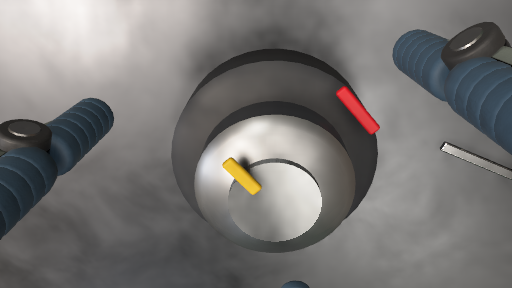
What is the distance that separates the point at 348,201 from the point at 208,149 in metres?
0.070

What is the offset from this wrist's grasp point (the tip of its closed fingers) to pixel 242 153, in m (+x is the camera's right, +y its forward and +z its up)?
(-0.010, 0.005, 0.005)

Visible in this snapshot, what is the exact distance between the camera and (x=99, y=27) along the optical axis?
211mm

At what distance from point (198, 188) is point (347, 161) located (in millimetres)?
70

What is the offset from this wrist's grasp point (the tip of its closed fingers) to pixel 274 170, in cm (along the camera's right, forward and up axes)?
(0.4, 0.2, -0.2)

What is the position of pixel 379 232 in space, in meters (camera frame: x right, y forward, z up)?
(0.082, 0.263, -0.059)

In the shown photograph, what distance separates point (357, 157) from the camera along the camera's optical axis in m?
0.204

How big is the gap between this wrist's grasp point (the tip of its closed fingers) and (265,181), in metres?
0.009

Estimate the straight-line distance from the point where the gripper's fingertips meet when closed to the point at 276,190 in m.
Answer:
0.014

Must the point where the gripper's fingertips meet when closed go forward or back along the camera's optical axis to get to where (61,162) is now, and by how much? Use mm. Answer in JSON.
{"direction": "back", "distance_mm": 42}

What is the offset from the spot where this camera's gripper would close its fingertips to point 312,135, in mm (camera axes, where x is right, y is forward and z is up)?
(20, 3, 13)

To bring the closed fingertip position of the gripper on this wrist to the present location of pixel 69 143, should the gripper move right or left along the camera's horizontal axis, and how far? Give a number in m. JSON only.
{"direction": "left", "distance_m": 0.063}

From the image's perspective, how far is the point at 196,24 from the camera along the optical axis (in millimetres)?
209

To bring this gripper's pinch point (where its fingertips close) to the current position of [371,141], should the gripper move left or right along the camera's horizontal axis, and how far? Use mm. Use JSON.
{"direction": "right", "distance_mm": 55}

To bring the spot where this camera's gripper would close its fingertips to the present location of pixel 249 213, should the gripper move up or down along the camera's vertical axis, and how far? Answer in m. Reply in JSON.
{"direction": "down", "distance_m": 0.023}

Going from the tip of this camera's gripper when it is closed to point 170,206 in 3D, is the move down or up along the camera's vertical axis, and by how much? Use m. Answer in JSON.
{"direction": "down", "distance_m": 0.032}

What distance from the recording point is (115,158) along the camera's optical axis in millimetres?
245

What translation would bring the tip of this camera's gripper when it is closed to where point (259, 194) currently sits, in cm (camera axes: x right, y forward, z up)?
(-0.3, 0.7, -1.3)

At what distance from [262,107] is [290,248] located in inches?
2.82

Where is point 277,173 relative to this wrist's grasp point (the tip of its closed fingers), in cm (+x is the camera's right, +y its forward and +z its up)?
(0.5, 0.2, -0.4)
